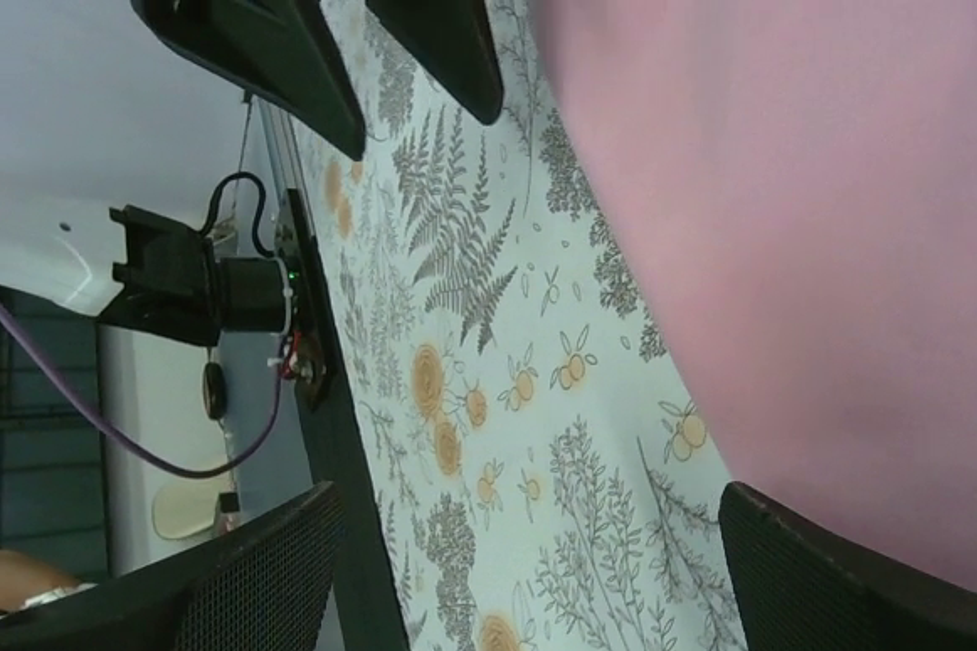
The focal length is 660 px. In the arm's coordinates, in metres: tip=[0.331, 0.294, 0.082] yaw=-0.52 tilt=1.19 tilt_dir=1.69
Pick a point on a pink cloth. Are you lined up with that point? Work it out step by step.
Pink cloth: pixel (833, 180)
Where the gripper would land if it went straight down: (728, 475)
Error right in the picture ≈ 0.033 m
Error up in the picture ≈ 0.074 m
Picture right, in the arm's axes = (cos(yaw), sin(yaw)) = (cos(-0.52), sin(-0.52)) = (0.868, -0.497)
Picture up, in the arm's axes = (-sin(yaw), cos(yaw)) = (0.497, 0.868)
Move = error right * picture right + error up * picture up = 0.033 * (0.868, -0.497) + 0.074 * (0.497, 0.868) = (0.065, 0.048) m
Target = tip + move = (0.331, 0.294) + (0.065, 0.048) = (0.396, 0.342) m
Length of the move = sqrt(0.065^2 + 0.048^2) = 0.081 m
Lined up (within 0.02 m)? 0.081 >= 0.02, so no
